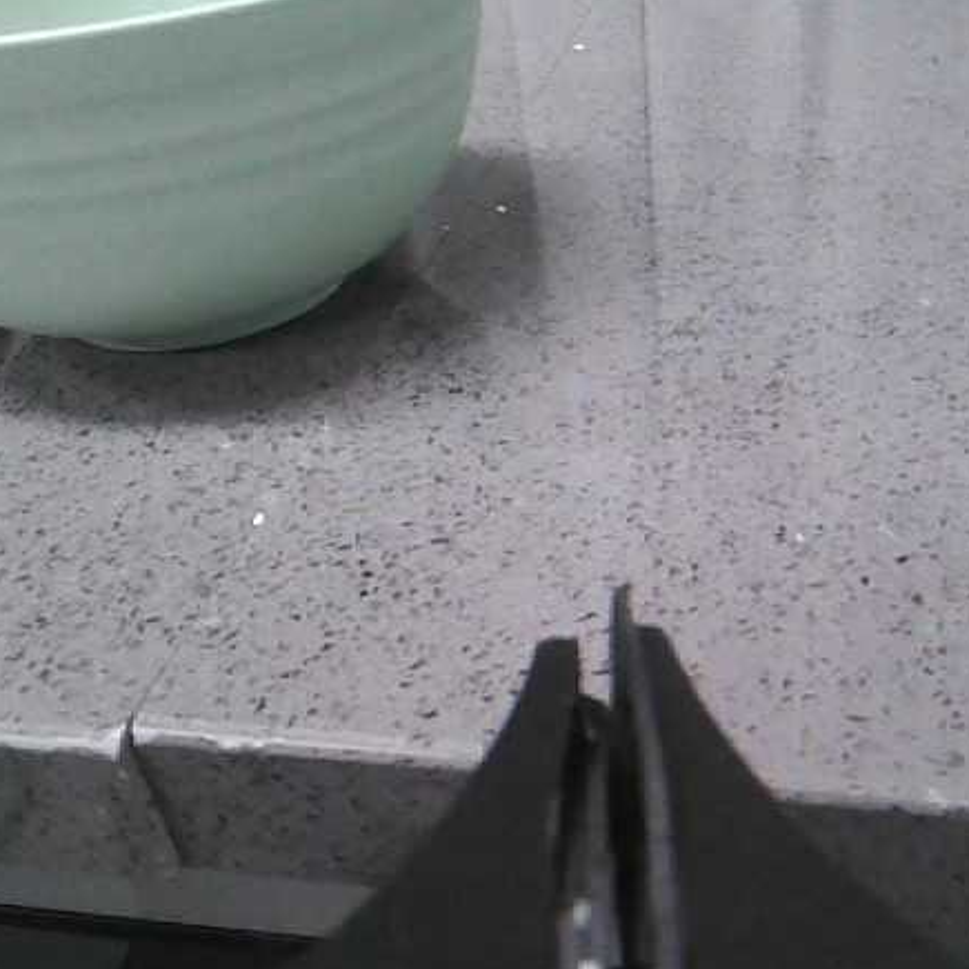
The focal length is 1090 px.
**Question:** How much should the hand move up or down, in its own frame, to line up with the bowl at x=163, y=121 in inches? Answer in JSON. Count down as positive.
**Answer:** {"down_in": -1.9}

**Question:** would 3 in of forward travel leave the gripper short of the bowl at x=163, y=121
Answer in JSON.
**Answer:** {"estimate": true}

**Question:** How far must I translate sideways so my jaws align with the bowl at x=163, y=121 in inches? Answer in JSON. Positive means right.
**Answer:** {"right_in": -3.5}

